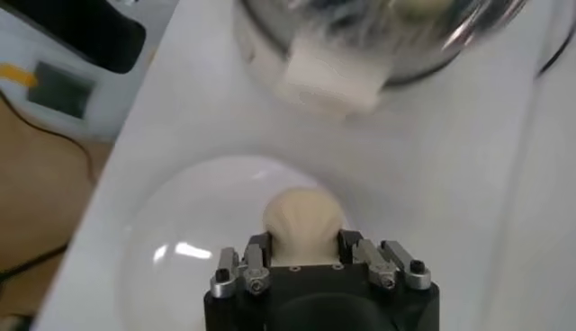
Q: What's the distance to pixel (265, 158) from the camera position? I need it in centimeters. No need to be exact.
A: 41 cm.
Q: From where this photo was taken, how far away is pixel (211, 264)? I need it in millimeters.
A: 400 mm.
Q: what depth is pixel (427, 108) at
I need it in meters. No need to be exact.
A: 0.48 m.
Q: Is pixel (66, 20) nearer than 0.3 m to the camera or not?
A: Nope.
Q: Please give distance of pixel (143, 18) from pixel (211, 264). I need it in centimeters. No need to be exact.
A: 86 cm.
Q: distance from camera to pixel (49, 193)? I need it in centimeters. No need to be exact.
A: 103 cm.
